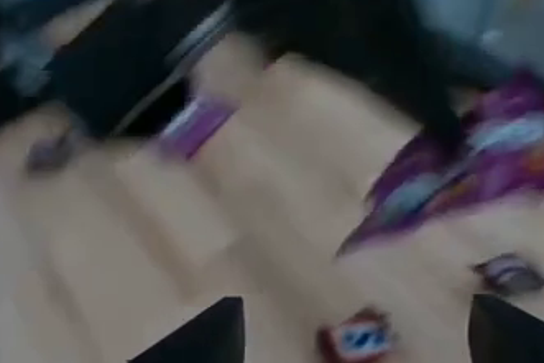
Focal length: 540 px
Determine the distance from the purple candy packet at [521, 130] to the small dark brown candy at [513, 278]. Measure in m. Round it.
0.19 metres
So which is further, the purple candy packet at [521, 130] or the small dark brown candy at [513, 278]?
the small dark brown candy
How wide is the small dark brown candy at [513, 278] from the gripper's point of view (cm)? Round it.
3 centimetres
